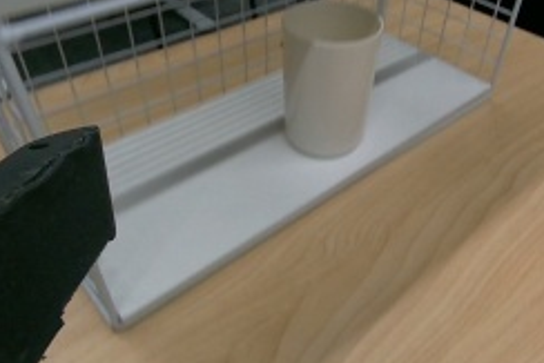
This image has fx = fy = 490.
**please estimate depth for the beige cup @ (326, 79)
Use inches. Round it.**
About 13 in.

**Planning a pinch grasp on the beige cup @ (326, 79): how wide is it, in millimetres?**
About 64 mm.

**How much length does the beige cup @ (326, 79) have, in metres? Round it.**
About 0.12 m.

